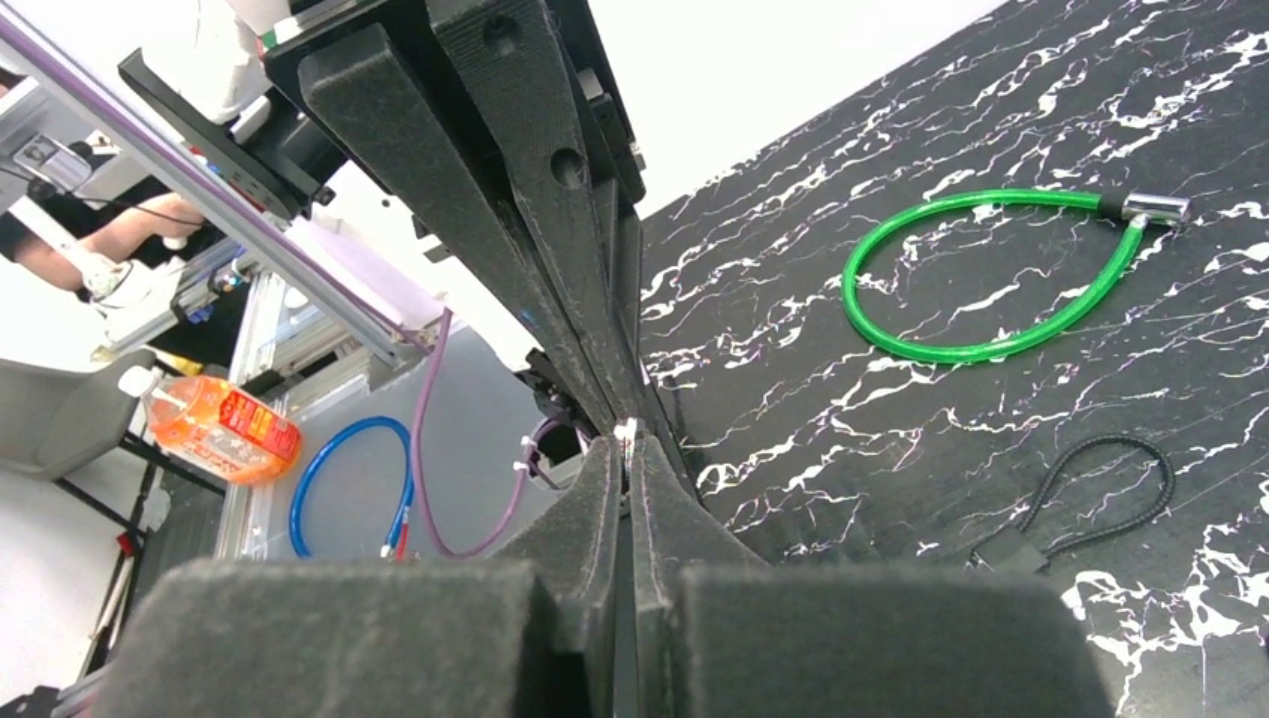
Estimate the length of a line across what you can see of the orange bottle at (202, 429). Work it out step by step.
True size ~ 10.2 cm
Edges: (187, 461), (227, 382)
Size in the image = sqrt((227 - 187)**2 + (461 - 382)**2) = 89 px
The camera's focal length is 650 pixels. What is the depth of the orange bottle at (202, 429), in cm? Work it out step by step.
Depth = focal length * true size / size in the image = 650 * 10.2 / 89 = 74.5 cm
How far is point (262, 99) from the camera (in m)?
0.318
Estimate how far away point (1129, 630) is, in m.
0.376
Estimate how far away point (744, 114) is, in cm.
78.8
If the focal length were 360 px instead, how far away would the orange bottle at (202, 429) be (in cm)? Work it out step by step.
Depth = focal length * true size / size in the image = 360 * 10.2 / 89 = 41.3 cm
